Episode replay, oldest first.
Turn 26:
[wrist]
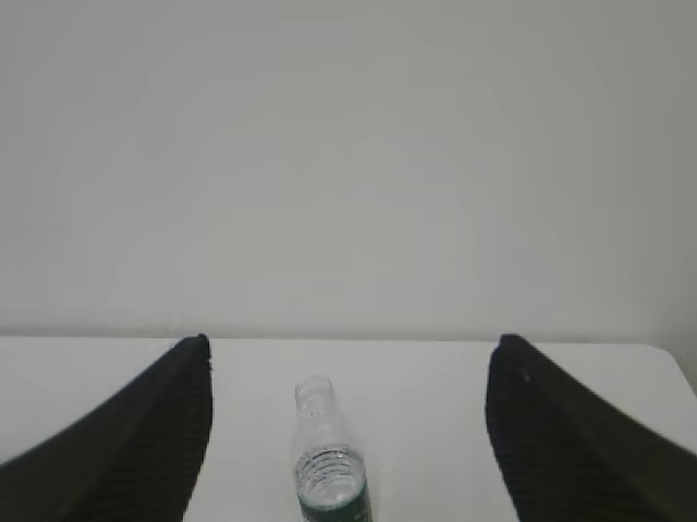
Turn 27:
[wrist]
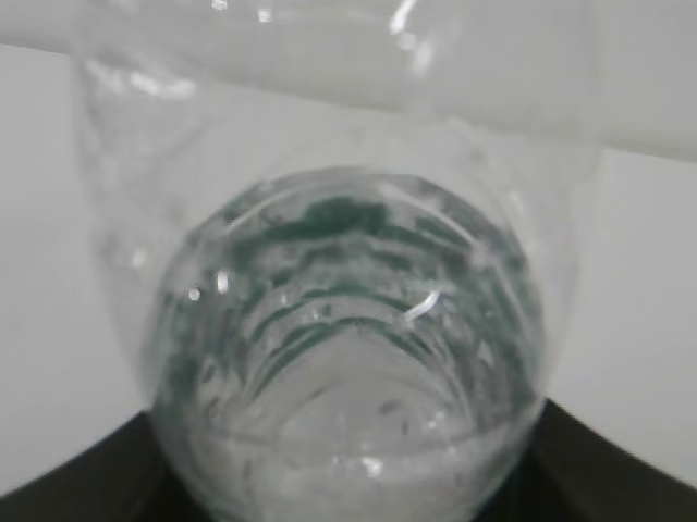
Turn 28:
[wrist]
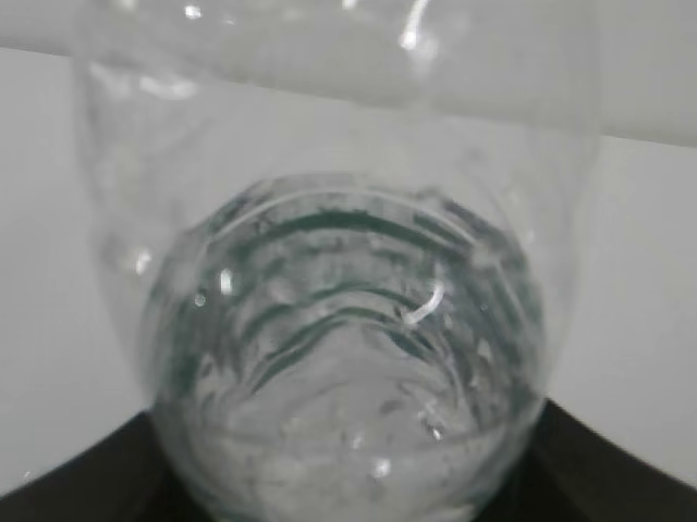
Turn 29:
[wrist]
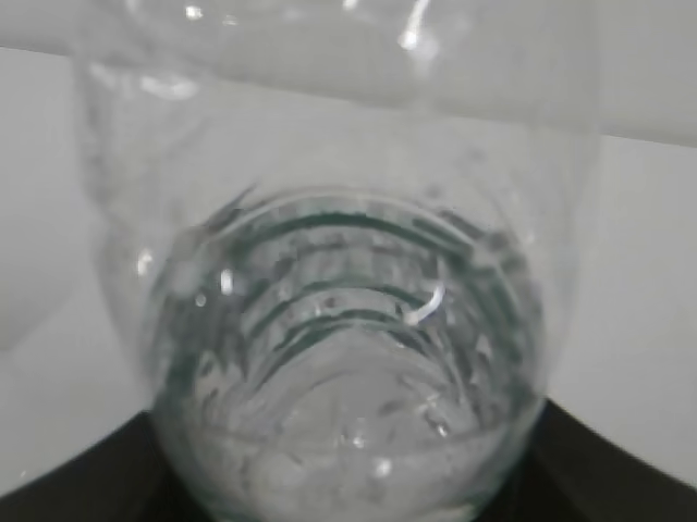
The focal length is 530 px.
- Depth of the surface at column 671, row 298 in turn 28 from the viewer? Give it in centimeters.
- Roughly 28.1 cm from the viewpoint.
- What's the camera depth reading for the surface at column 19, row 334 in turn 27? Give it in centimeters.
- I'd say 22.2 cm.
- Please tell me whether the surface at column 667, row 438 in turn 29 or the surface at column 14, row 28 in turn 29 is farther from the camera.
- The farther one is the surface at column 14, row 28 in turn 29.
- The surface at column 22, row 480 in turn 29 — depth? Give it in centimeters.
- I'd estimate 20.5 cm.
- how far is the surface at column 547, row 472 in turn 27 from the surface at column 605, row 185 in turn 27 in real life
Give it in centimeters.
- They're about 28.3 cm apart.
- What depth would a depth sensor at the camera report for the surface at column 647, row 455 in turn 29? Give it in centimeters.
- Approximately 21.1 cm.
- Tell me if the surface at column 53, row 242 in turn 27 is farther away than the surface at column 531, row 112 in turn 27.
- nope
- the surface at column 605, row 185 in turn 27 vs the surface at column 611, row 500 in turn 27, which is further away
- the surface at column 605, row 185 in turn 27
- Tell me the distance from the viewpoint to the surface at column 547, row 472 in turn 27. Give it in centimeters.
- Close to 6.8 cm.
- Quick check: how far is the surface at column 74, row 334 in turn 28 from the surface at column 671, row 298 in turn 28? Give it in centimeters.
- Estimated: 30.3 cm.
